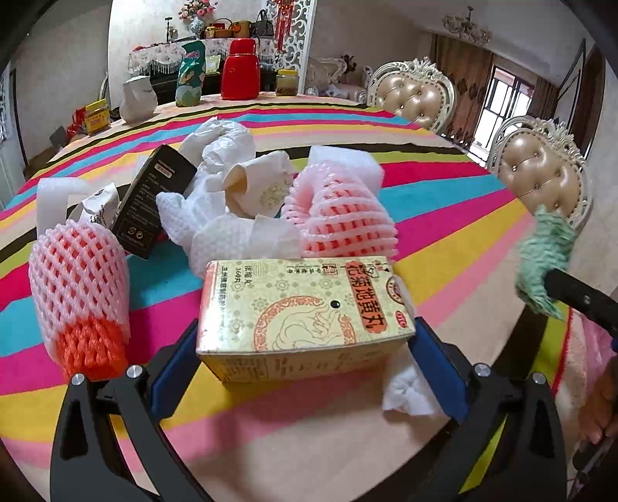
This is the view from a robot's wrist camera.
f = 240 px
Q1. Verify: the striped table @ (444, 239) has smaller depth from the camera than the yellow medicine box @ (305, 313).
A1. No.

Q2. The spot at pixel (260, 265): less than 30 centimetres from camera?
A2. Yes.

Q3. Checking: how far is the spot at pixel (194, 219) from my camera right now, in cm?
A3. About 12.9 centimetres.

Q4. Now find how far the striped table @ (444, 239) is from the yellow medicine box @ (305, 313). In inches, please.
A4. About 8.4 inches.

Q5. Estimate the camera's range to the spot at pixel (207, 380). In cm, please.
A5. About 11.6 centimetres.

